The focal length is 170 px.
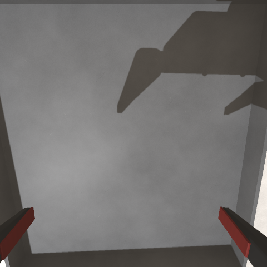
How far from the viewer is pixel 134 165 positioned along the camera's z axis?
199mm

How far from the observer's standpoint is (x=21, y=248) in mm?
218

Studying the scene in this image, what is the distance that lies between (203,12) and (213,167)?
16.5cm

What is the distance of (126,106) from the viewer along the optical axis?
182 millimetres

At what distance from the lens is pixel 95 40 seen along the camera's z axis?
166 millimetres

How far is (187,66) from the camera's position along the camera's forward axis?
0.174 m

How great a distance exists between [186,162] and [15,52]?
215 millimetres

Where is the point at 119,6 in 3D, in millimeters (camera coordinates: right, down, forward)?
(-13, -120, 160)

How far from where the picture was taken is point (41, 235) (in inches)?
8.63

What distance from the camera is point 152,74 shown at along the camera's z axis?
175 mm

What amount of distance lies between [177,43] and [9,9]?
16.0cm

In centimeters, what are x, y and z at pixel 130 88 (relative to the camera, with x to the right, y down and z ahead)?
(-0.3, -4.8, 17.8)

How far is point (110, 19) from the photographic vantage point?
0.533 feet

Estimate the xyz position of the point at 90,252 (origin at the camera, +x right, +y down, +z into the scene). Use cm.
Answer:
(-5.7, 15.8, 22.7)

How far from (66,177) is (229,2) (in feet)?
0.811

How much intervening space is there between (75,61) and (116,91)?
0.050 meters

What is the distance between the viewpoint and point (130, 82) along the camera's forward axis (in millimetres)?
176
